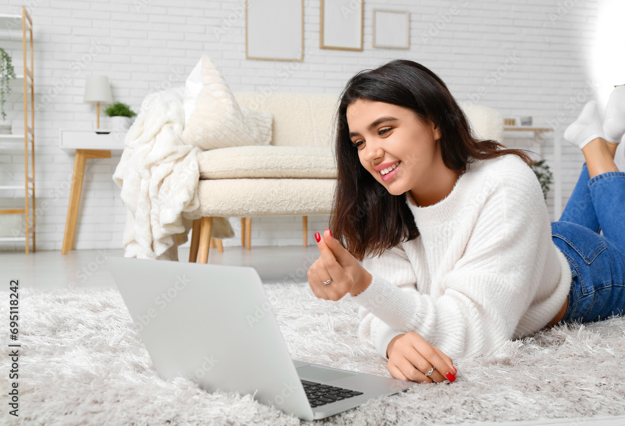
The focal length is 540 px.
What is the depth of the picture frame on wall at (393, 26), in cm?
432.8
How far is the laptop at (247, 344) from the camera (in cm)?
65.6
